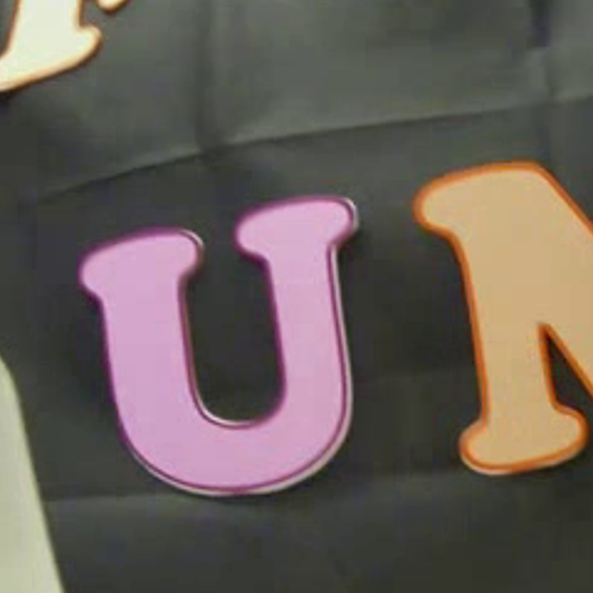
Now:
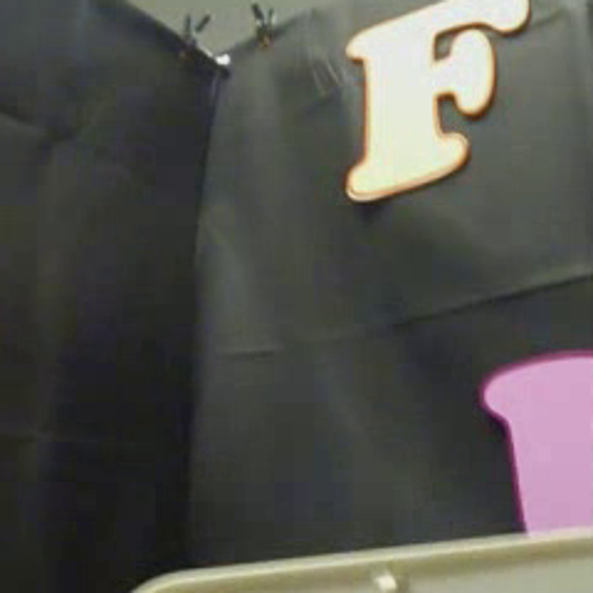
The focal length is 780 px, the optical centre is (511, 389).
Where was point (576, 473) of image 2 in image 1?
[162, 349]
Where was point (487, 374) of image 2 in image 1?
[86, 253]
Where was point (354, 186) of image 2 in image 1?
out of view
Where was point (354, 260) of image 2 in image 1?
out of view
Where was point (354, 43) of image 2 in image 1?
out of view
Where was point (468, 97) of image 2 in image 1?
out of view
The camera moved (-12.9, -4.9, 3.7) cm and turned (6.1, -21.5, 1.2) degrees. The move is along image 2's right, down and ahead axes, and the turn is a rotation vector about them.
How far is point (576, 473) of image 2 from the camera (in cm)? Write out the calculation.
Same point in image 1: (162, 349)
Lens distortion: too large to triangulate
Depth ≈ 77.7 cm
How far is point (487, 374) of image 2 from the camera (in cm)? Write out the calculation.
Same point in image 1: (86, 253)
Lens distortion: too large to triangulate
Depth ≈ 83.4 cm
